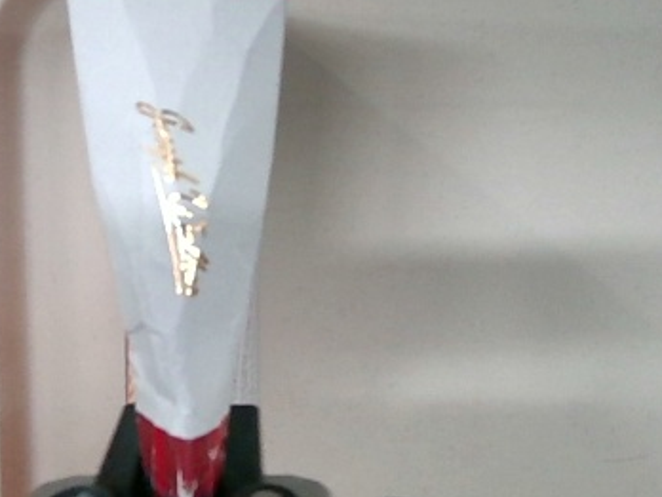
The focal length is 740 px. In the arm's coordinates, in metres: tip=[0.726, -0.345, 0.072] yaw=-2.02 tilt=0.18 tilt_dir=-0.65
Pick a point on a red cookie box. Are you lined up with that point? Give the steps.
Red cookie box: pixel (175, 172)
Going straight down, the gripper lands at: (180, 438)
Gap right in the image: about 0.002 m
Gap up in the image: about 0.056 m
Image right, in the arm's axes = (cos(yaw), sin(yaw)) = (cos(-2.02), sin(-2.02)) = (-0.434, -0.901)
Image up, in the arm's axes = (-sin(yaw), cos(yaw)) = (0.901, -0.434)
Move = gap right * image right + gap up * image up = 0.002 * (-0.434, -0.901) + 0.056 * (0.901, -0.434) = (0.050, -0.026) m
Goal = tip + move = (0.726, -0.345) + (0.050, -0.026) = (0.776, -0.371) m
Length of the move = sqrt(0.050^2 + (-0.026)^2) = 0.056 m
Lined up (within 0.02 m)? 0.056 >= 0.02, so no
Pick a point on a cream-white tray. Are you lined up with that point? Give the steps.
Cream-white tray: pixel (537, 231)
Going straight down, the gripper lands at: (180, 438)
Gap right in the image: about 0.108 m
Gap up in the image: about 0.043 m
Image right, in the arm's axes = (cos(yaw), sin(yaw)) = (cos(-2.02), sin(-2.02)) = (-0.434, -0.901)
Image up, in the arm's axes = (-sin(yaw), cos(yaw)) = (0.901, -0.434)
Move = gap right * image right + gap up * image up = 0.108 * (-0.434, -0.901) + 0.043 * (0.901, -0.434) = (-0.008, -0.116) m
Goal = tip + move = (0.726, -0.345) + (-0.008, -0.116) = (0.718, -0.461) m
Length of the move = sqrt((-0.008)^2 + (-0.116)^2) = 0.116 m
Lined up (within 0.02 m)? 0.116 >= 0.02, so no
